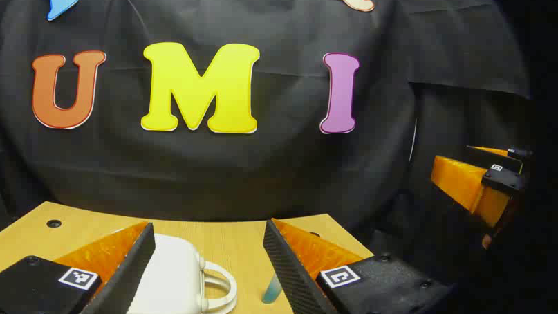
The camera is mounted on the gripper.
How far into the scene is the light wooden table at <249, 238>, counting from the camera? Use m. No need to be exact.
0.63 m

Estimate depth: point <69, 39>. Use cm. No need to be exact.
36 cm

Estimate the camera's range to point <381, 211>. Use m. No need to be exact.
0.88 m

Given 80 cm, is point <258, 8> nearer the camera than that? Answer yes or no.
Yes

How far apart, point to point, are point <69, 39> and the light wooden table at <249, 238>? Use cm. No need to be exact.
94 cm

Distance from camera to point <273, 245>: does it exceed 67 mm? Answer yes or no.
Yes

